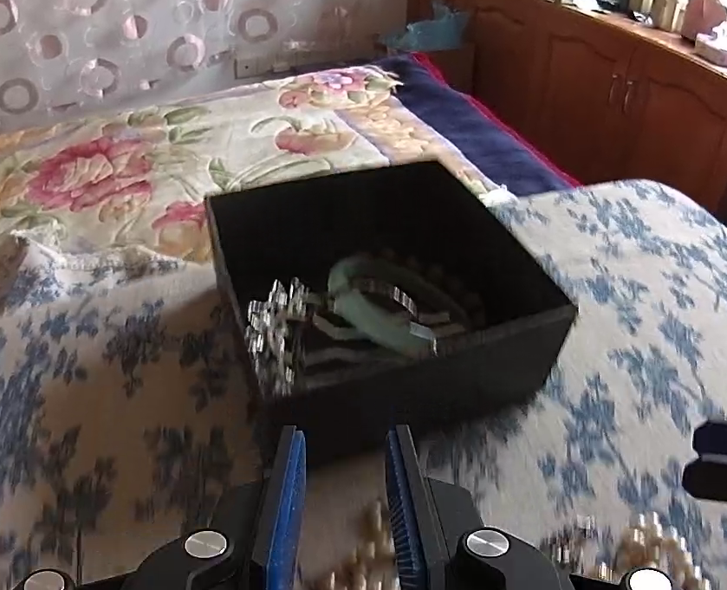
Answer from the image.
<question>Distance from camera: which is greater, point x=9, y=220 or the floral quilt near x=71, y=171?</question>
<answer>floral quilt near x=71, y=171</answer>
<question>Camera distance of the blue-flowered cloth near x=695, y=275? Answer in cm. Number only.</question>
<answer>31.7</answer>
<question>Who's closer to the camera, the wooden cabinet near x=642, y=78 or the black open box near x=522, y=366?</question>
<answer>black open box</answer>
<question>How far off is point x=507, y=364 from the black open box near x=522, y=366? Answer in cm. Number only.</question>
<answer>1.1</answer>
<question>Find the real distance, not the image one, between the wooden cabinet near x=642, y=78 and the floral quilt near x=71, y=171. Answer in cm. Number only.</question>
<answer>141.4</answer>
<question>Point x=128, y=222 or point x=544, y=238, farther from camera?</question>
<answer>point x=128, y=222</answer>
<question>Which sits closer to the camera, point x=255, y=160 or point x=165, y=213, in this frame?</question>
<answer>point x=165, y=213</answer>
<question>Is point x=327, y=164 more distant from the camera than 200 centimetres?</question>
<answer>no</answer>
